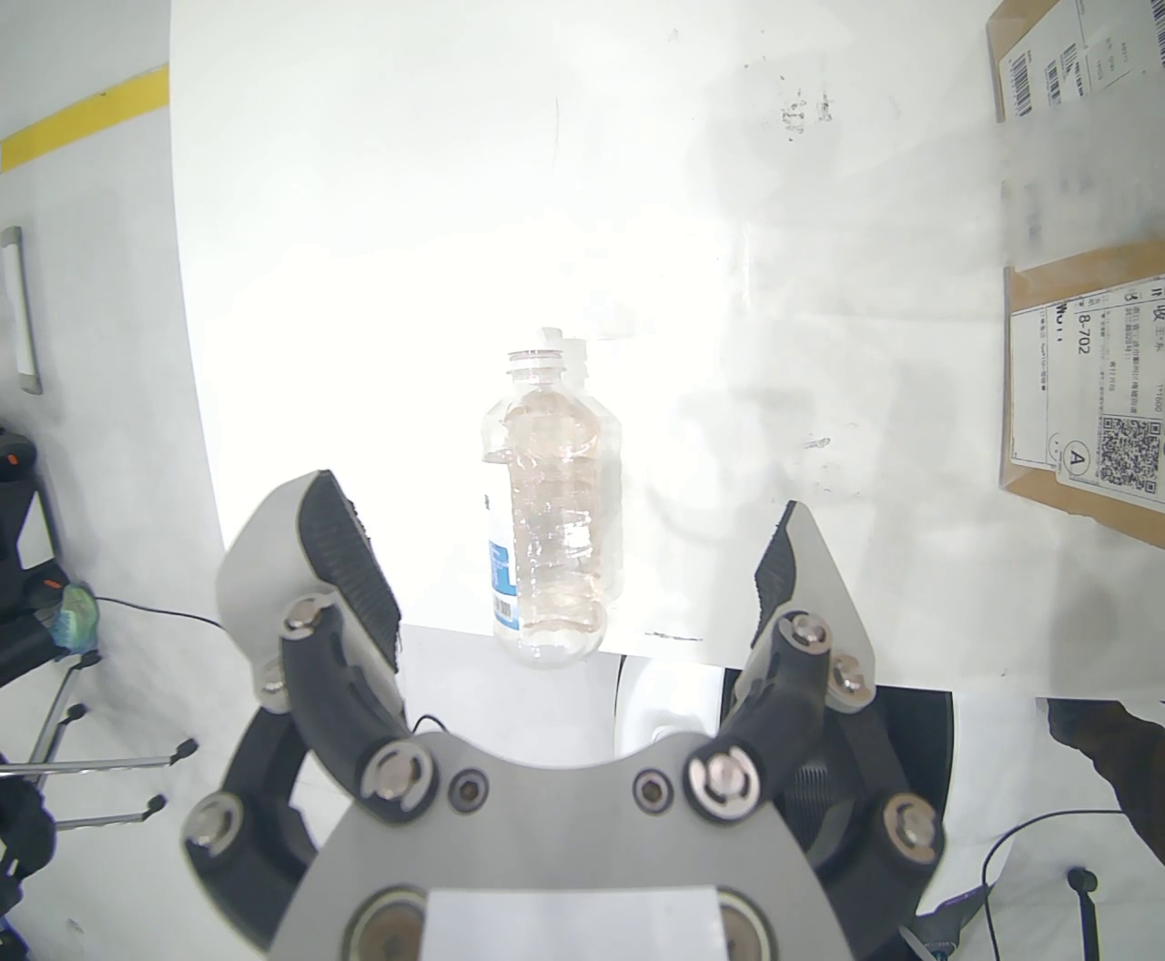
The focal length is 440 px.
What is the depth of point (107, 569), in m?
1.276
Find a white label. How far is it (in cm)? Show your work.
Pixel: (499, 499)
Endpoints: (496, 463), (506, 627)
Size in pixels = √((506 - 496)² + (627 - 463)²) = 164 px
Actual size ≈ 8.9 cm
Distance from the camera = focal length · actual size / size in pixels = 440 · 8.9 / 164 = 23.9 cm
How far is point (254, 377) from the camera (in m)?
0.304
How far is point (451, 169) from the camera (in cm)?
24.3
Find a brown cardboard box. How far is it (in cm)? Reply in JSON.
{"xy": [1041, 481], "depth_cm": 18.7}
